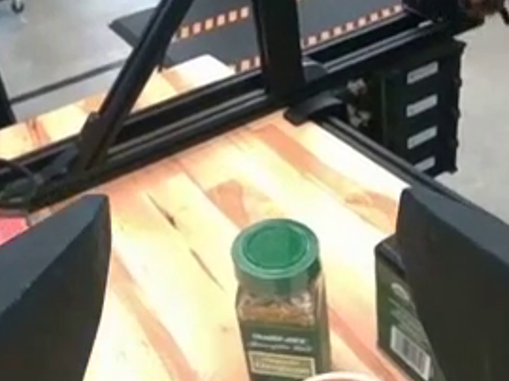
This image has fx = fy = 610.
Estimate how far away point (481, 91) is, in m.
2.02
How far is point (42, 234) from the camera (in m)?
0.08
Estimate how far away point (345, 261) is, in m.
0.44
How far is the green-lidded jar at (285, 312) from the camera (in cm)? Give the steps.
Actual span ~ 4.5 cm
Opposite edges: (236, 316), (324, 309)
Span in the image = sqrt((324 - 236)**2 + (316 - 309)**2) = 88 px
Distance from the camera = focal length * actual span / span in the image = 610 * 4.5 / 88 = 31.2 cm
